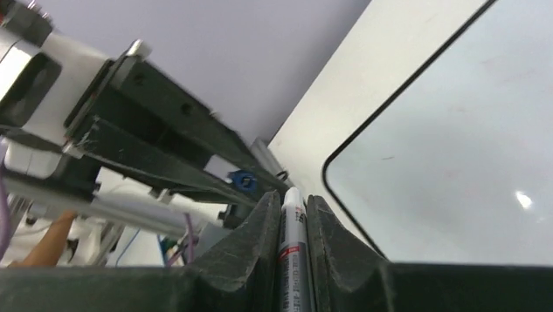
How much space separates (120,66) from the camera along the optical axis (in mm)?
227

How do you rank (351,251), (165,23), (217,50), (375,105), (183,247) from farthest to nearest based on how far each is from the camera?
(183,247), (217,50), (165,23), (375,105), (351,251)

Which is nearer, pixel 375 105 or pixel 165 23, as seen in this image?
pixel 375 105

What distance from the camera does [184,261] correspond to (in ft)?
3.023

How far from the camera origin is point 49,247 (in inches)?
51.16

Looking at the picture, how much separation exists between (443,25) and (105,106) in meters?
0.550

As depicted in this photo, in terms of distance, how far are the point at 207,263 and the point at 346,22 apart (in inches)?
32.72

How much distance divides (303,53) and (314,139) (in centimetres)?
21.5

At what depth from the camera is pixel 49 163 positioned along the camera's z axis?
50.5cm

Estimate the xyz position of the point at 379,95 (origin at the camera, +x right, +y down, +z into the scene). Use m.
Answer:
(0.178, -0.105, 0.643)

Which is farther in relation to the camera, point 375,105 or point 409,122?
point 375,105

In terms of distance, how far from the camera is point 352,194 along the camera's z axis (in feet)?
1.248

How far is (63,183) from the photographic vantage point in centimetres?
56.6

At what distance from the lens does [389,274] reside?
0.032 m

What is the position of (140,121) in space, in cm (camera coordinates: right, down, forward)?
(-8.5, -2.2, 24.3)

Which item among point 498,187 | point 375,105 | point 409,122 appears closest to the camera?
point 498,187

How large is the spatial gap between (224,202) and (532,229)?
244 millimetres

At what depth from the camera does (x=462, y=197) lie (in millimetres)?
323

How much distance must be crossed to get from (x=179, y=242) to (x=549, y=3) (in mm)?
851

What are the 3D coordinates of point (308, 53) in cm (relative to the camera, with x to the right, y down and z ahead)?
(7.3, -22.8, 83.6)

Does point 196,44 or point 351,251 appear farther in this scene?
point 196,44

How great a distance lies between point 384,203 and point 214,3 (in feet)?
1.772

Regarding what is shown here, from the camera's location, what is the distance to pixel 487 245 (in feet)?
1.025
